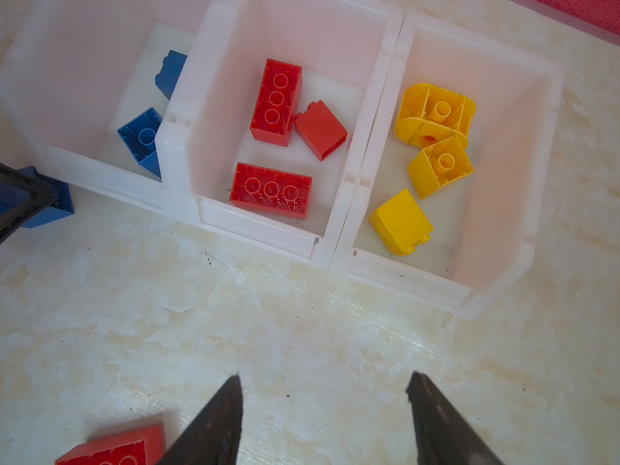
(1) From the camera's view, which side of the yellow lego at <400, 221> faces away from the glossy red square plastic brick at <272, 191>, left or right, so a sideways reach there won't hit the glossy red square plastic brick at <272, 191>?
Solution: right
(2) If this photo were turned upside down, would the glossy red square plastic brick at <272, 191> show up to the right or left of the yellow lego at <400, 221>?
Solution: right
